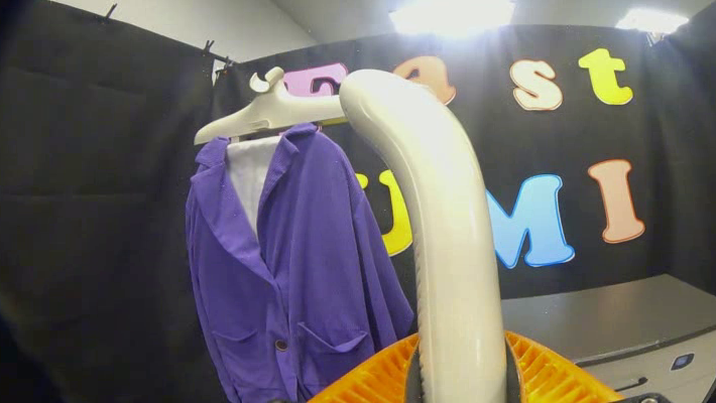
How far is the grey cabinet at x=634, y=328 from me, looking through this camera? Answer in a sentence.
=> I'd say 34.1 centimeters.
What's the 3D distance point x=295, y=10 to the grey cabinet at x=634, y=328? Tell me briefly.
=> Around 326.1 centimeters, point to point.
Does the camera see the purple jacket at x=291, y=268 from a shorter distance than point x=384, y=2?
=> Yes
